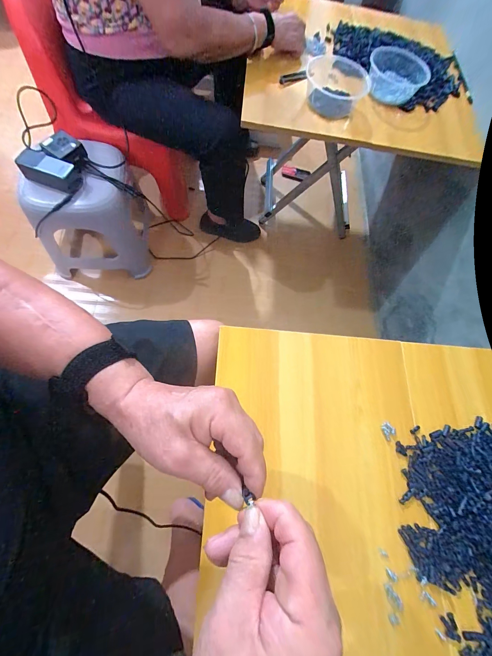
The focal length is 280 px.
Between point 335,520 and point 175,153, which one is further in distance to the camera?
point 175,153

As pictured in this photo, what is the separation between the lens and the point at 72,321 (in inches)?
9.33

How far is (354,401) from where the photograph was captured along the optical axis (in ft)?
1.307

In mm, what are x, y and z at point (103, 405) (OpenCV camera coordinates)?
(-112, 61, 220)

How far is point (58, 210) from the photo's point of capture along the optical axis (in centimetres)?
76.2

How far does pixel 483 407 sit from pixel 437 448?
11.1 centimetres

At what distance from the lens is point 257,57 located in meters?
0.717

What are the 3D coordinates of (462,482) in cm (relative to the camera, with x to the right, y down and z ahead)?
(28.9, 20.6, 37.3)

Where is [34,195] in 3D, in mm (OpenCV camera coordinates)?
(-569, -355, 750)

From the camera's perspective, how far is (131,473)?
0.779 metres

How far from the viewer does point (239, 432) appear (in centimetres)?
20.1

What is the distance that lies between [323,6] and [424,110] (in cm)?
43.3

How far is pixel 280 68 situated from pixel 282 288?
627 millimetres

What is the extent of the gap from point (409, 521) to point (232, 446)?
31.9 cm

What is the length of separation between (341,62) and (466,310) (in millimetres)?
670

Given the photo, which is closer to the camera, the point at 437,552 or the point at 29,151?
the point at 437,552

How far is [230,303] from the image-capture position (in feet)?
3.465

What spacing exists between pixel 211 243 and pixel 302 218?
39.8 centimetres

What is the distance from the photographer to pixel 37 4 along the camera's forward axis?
72.8cm

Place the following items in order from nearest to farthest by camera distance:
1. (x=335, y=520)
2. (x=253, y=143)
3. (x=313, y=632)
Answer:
(x=313, y=632), (x=335, y=520), (x=253, y=143)

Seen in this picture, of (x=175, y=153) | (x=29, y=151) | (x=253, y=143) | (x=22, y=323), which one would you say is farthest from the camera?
(x=253, y=143)

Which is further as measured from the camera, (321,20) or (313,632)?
(321,20)

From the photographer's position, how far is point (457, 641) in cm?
32.0
